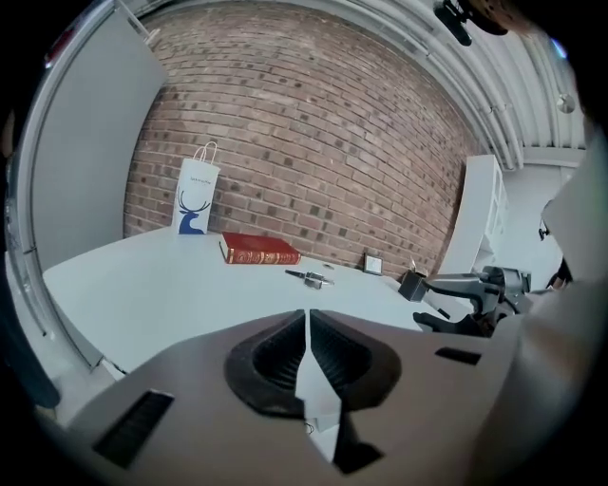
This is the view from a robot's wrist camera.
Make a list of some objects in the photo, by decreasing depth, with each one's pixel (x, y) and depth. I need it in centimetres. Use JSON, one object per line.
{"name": "small black framed card", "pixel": [372, 265], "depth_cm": 74.6}
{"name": "black pen holder", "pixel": [411, 287], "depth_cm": 51.0}
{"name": "white paper bag", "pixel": [195, 191], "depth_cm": 43.2}
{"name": "metal tool", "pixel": [315, 281], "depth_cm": 41.6}
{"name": "red hardcover book", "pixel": [236, 248], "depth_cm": 39.0}

